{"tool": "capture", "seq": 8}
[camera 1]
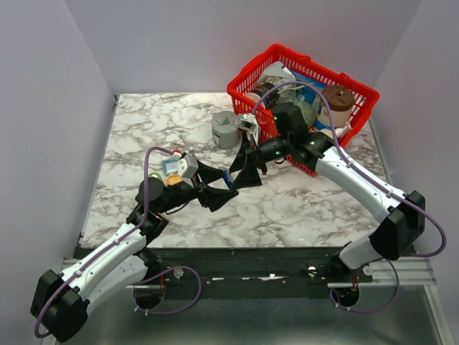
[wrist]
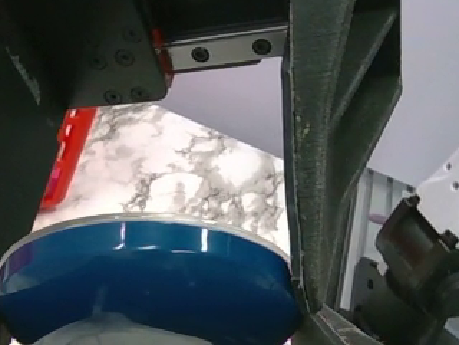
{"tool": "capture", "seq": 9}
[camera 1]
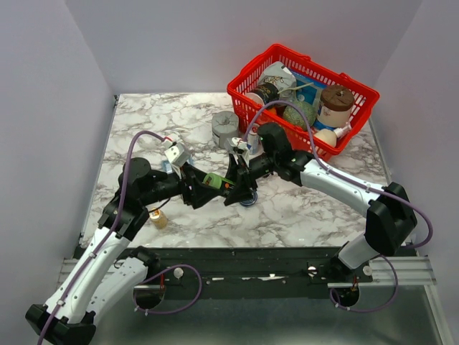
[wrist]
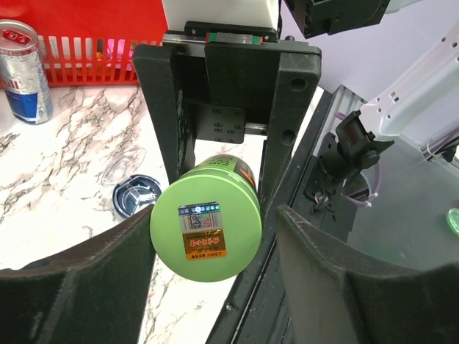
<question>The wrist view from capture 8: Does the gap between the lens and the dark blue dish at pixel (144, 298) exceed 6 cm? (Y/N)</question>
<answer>Y</answer>
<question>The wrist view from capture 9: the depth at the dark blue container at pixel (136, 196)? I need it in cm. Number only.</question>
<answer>42.0</answer>
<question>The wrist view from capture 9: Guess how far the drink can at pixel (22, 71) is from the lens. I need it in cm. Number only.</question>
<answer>34.4</answer>
